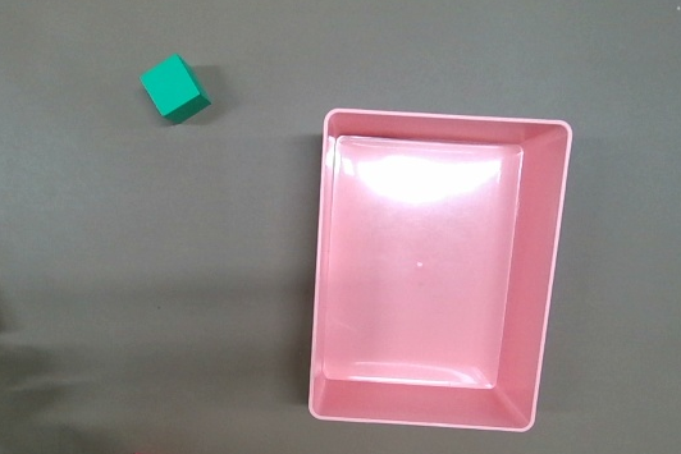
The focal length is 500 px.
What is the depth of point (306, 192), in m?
0.592
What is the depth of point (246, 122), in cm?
58.0
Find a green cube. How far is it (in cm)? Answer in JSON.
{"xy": [174, 87], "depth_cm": 53.0}
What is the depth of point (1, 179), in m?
0.601
